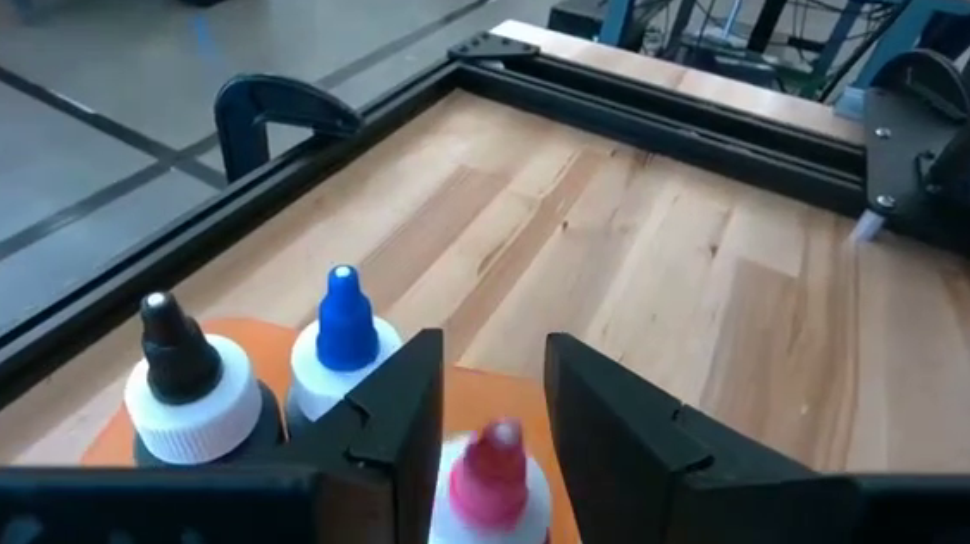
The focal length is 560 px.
- Left or right: which lateral move takes the gripper away from the blue-capped bottle at pixel (x=343, y=336)?
(A) left
(B) right
- B
- Looking at this image, which object is farther from the gripper's fingertips: the black-capped bottle at pixel (x=181, y=386) or the red-capped bottle at pixel (x=491, y=476)?
(A) the black-capped bottle
(B) the red-capped bottle
- A
- Picture-wise, does getting the blue-capped bottle at pixel (x=343, y=336) to the red-capped bottle at pixel (x=491, y=476) require moving it down or up?
(A) down
(B) up
- A
